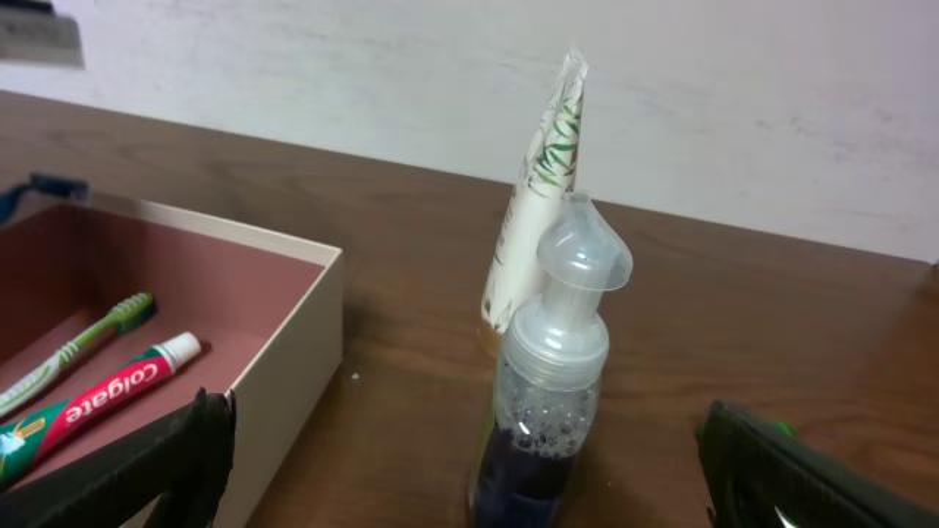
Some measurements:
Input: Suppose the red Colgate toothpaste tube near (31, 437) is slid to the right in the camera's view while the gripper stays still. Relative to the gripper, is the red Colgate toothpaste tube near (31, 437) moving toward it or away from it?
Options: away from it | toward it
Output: toward it
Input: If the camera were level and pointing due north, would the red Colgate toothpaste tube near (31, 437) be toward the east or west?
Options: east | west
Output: west
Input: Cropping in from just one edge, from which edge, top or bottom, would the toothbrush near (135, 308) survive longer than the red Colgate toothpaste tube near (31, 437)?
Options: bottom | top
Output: bottom
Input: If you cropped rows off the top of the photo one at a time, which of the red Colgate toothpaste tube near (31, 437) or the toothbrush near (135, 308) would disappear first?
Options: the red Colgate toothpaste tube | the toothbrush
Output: the toothbrush
